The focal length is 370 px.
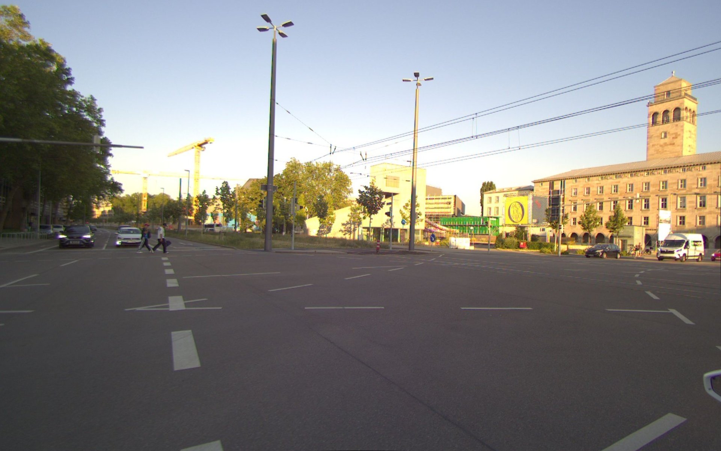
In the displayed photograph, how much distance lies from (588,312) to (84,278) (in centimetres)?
1170

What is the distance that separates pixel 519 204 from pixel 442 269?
50.6 m

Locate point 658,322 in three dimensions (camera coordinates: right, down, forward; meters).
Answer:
(5.05, 1.55, 6.33)

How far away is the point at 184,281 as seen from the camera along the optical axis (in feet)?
31.3

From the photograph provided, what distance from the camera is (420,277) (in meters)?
11.3

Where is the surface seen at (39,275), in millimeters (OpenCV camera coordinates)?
(-8777, 1225, 10032)

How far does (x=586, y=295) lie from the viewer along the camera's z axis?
8.87m

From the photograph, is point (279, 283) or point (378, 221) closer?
point (279, 283)

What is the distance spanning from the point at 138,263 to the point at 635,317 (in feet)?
49.4

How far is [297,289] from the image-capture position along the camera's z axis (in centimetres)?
874

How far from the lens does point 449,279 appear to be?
1094cm

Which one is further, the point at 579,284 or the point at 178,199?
the point at 178,199

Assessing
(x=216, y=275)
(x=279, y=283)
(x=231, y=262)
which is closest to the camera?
(x=279, y=283)

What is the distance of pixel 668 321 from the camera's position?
6.41m

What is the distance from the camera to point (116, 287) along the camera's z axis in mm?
8339

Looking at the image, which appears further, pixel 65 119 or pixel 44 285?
pixel 65 119

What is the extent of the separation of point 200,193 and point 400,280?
41.3m

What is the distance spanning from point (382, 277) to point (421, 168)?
60.2m

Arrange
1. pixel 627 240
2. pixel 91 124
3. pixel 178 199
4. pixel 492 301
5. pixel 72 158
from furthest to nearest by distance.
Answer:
pixel 178 199, pixel 627 240, pixel 91 124, pixel 72 158, pixel 492 301

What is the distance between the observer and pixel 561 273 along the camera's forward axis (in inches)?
549

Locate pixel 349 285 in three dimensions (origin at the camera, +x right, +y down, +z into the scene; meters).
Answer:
(-0.37, 1.42, 9.64)

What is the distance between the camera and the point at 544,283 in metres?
10.8

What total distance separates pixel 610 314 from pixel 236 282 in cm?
827
